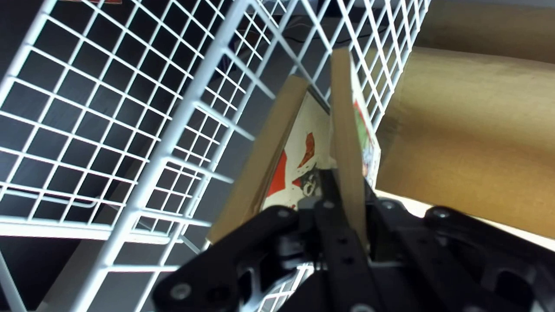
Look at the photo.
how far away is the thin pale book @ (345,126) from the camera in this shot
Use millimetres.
146 millimetres from the camera.
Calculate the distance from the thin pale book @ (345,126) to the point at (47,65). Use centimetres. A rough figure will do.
42 centimetres
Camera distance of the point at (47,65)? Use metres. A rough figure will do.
0.39 metres or so.
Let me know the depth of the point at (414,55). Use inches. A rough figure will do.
I'd say 20 inches.
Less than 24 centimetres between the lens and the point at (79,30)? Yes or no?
No
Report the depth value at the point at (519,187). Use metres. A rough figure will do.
Depth: 0.47 metres.
